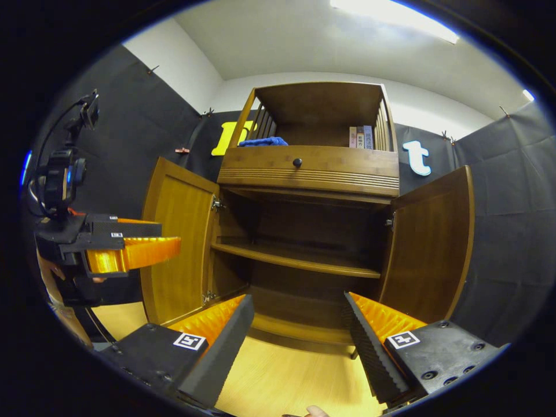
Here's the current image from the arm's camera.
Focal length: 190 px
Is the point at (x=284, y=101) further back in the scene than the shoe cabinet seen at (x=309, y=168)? Yes
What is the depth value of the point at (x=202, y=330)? 8.2 cm
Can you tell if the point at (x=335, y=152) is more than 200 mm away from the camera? Yes
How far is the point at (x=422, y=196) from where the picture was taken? 26.9 cm
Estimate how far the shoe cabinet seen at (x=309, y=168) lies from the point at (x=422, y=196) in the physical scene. 31.6 cm
